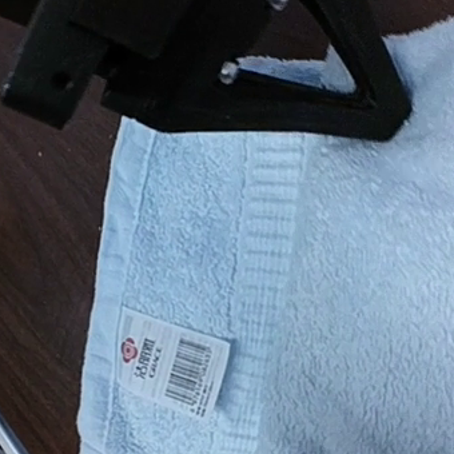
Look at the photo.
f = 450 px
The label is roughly 3 cm across.
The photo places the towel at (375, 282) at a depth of 12 cm.
